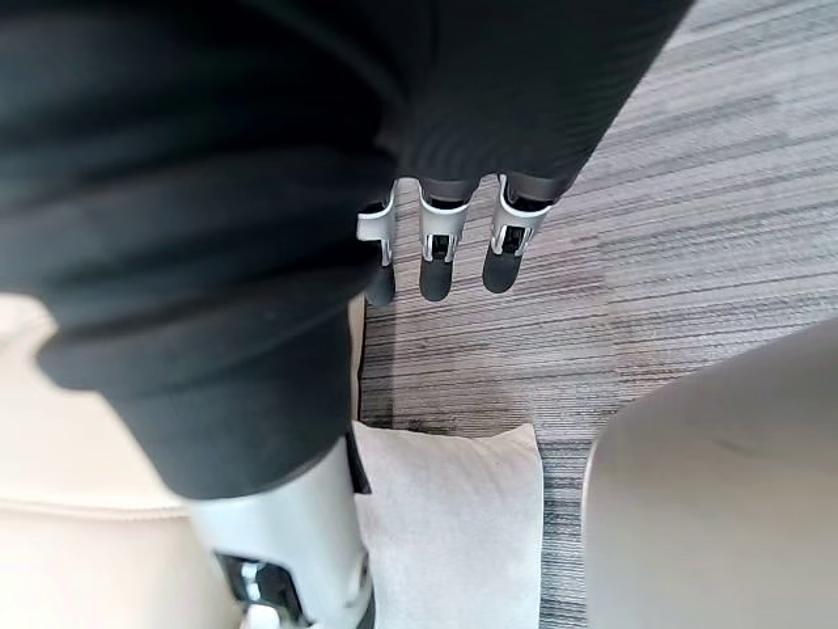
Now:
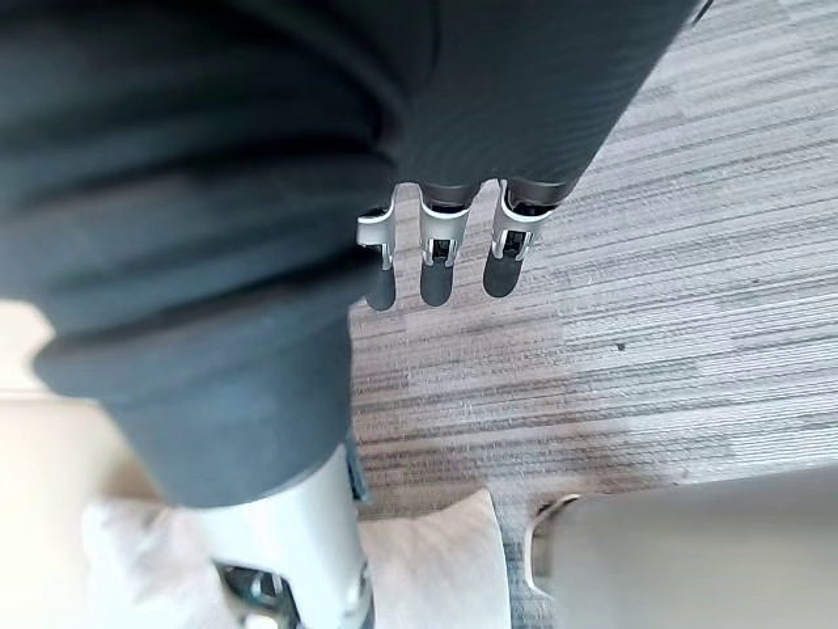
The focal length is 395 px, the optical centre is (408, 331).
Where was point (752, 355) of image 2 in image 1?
hidden
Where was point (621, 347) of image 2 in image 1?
hidden
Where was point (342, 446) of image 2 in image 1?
on the gripper
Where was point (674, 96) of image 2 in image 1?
[771, 115]
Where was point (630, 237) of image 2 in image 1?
[707, 286]
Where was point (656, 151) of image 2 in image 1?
[745, 183]
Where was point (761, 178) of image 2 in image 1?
out of view
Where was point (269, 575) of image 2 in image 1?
on the gripper
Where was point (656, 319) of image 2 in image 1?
hidden
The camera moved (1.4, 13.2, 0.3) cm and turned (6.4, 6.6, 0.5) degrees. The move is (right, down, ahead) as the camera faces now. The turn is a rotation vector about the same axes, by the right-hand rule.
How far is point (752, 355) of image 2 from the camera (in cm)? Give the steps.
In image 1: hidden, so can't triangulate
Estimated depth ≈ 46.7 cm
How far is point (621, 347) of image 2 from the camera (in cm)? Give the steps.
In image 1: hidden, so can't triangulate
Estimated depth ≈ 51.6 cm
